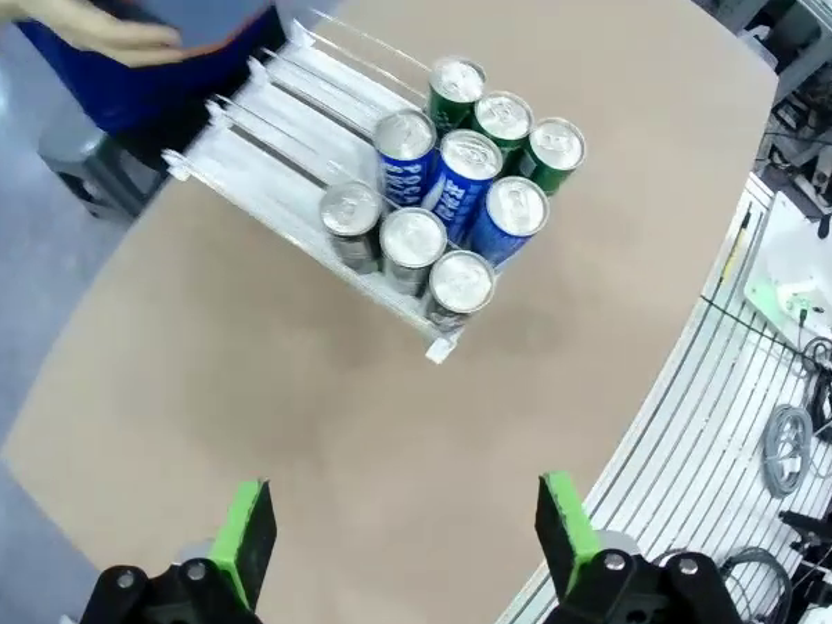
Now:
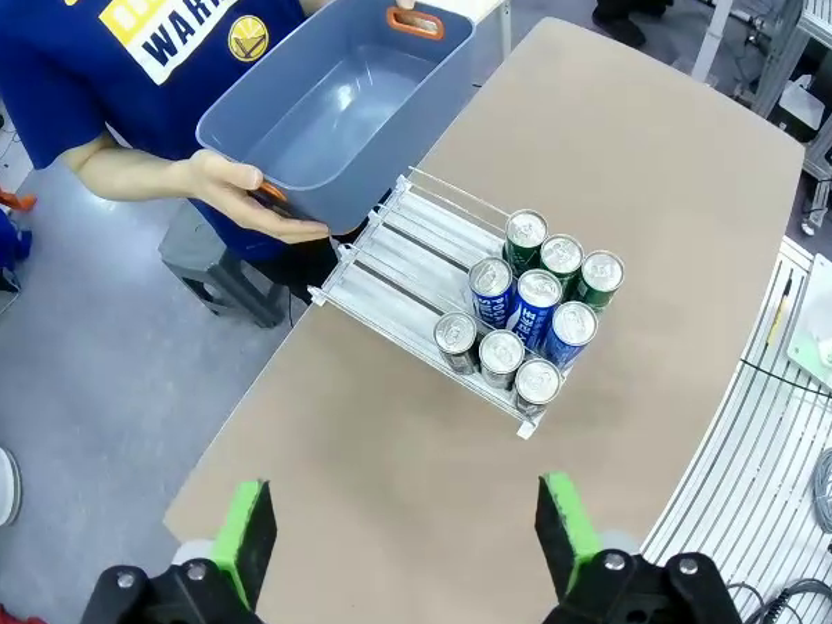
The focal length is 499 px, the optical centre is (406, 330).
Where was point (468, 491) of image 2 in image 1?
[360, 429]
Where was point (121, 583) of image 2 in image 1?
on the gripper
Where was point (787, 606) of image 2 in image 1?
[730, 576]
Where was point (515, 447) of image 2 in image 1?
[424, 373]
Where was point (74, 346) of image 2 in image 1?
out of view
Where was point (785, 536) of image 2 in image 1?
[732, 497]
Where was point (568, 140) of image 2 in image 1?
[512, 12]
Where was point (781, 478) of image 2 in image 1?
[731, 431]
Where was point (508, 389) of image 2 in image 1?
[418, 295]
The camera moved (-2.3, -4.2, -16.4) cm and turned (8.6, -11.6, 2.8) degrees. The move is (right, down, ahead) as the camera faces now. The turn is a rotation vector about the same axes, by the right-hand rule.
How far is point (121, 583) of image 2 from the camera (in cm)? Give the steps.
Match in image 1: it moves with the camera, so can't triangulate
Depth ≈ 8.4 cm
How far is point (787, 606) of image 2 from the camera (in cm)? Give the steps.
Match in image 1: (730, 576)
Lens distortion: too large to triangulate
Depth ≈ 59.4 cm
